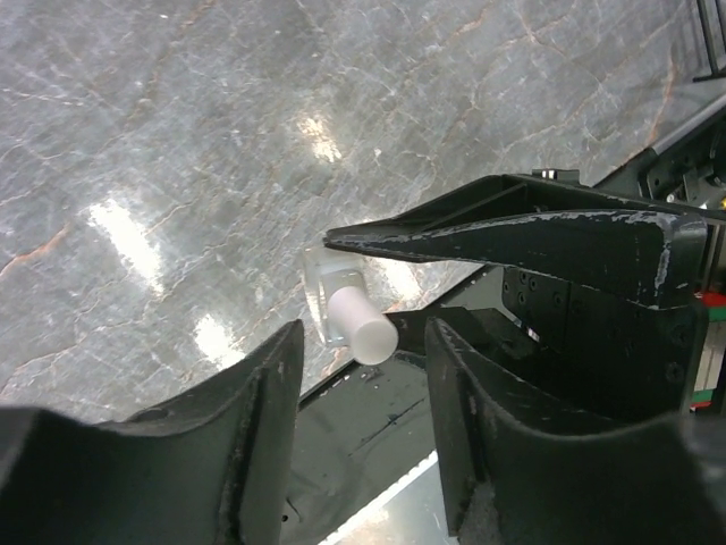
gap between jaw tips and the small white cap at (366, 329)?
17 mm.
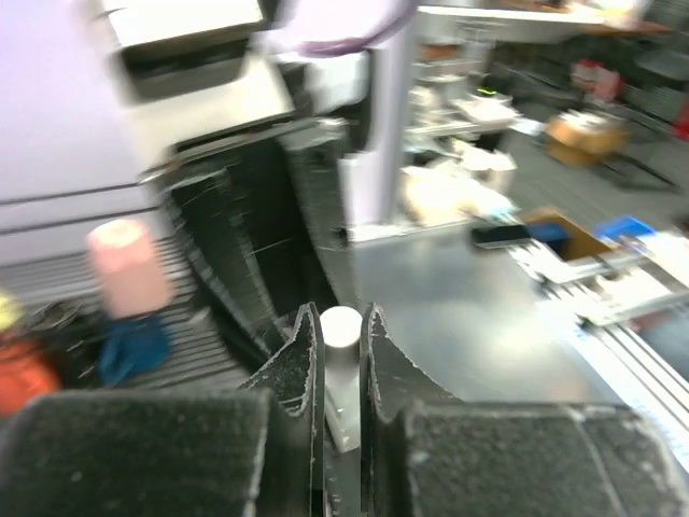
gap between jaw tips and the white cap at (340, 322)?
28 mm.
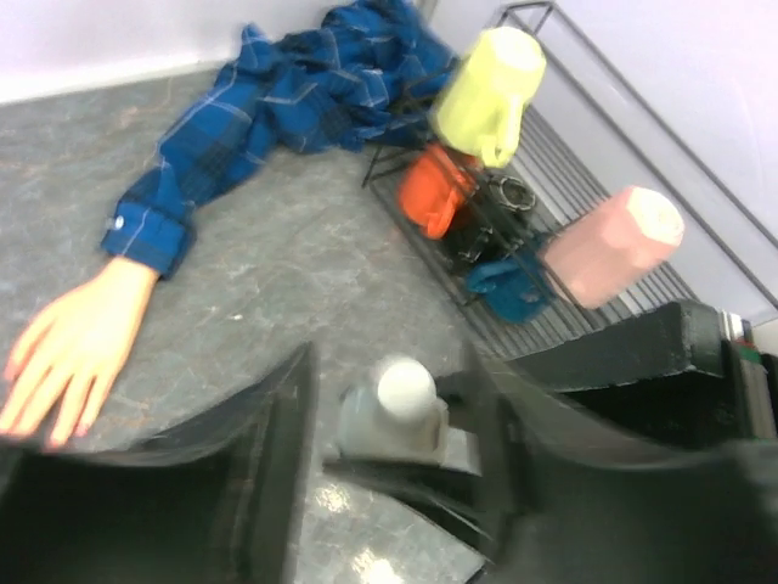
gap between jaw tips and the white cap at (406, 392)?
30 mm.
